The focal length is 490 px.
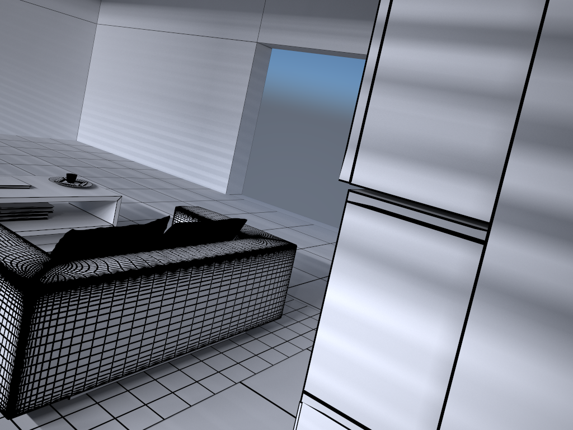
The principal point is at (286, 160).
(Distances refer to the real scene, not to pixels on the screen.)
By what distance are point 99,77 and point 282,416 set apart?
8.12 metres

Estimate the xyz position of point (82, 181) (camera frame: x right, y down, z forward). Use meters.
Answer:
(-1.69, 0.17, 4.09)

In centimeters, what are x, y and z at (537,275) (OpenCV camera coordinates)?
(28, 13, 55)

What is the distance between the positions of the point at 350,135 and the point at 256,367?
1994 mm

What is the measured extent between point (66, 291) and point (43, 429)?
52 centimetres

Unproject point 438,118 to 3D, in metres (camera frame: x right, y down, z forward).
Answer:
(0.25, -0.07, 0.80)

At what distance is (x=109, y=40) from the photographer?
893cm

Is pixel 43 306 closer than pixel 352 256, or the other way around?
pixel 352 256

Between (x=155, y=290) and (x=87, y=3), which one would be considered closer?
(x=155, y=290)

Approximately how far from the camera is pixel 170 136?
25.9 ft

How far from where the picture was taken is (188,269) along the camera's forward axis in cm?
226

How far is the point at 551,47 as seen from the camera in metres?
0.55

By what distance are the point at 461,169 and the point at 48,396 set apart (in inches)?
69.3

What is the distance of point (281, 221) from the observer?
20.1 feet

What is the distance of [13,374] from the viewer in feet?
5.55

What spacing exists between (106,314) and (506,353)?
1719 mm

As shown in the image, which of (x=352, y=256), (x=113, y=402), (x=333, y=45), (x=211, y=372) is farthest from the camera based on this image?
(x=333, y=45)

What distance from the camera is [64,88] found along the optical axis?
8.95 m

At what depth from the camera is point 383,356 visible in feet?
2.75

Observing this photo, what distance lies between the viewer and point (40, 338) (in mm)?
1722

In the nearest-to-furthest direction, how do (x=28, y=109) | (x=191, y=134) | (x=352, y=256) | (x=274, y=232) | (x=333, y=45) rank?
1. (x=352, y=256)
2. (x=274, y=232)
3. (x=333, y=45)
4. (x=191, y=134)
5. (x=28, y=109)

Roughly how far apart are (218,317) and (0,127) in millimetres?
7326
